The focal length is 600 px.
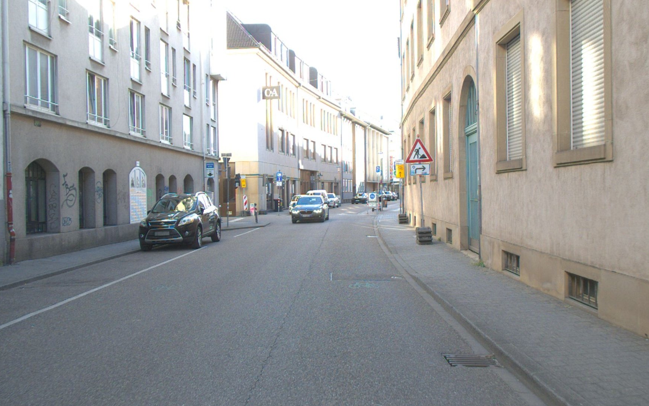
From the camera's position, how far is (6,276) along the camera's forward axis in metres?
12.2

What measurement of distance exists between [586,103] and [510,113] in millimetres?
3121

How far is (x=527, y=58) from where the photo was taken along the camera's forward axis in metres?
9.27

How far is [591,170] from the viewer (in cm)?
721

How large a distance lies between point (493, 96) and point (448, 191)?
6172mm

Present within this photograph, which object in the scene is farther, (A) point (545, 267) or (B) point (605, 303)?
(A) point (545, 267)

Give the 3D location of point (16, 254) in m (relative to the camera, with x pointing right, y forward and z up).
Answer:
(-7.26, 14.30, -1.16)

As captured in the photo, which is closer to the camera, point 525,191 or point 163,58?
point 525,191

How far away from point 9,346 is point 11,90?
9397mm

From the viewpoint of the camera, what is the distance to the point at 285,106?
56643mm

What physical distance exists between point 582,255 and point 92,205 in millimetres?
15430

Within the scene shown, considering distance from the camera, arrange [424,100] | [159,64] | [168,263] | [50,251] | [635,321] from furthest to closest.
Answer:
[159,64] → [424,100] → [50,251] → [168,263] → [635,321]

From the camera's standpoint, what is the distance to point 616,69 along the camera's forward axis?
21.3 ft

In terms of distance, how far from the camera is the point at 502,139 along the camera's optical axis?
10.8 m

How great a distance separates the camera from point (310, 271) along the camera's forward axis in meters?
12.2

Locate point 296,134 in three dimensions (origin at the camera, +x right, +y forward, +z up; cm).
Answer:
(-283, 6118, 670)

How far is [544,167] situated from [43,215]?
528 inches

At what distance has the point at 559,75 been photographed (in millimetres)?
8032

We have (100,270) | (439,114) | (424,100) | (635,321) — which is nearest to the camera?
(635,321)

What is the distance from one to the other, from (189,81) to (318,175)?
41.0 metres

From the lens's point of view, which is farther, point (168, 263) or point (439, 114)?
point (439, 114)

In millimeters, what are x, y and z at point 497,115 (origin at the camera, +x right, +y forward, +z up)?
(3149, 10873, 1516)

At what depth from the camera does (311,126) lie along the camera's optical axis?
219 ft
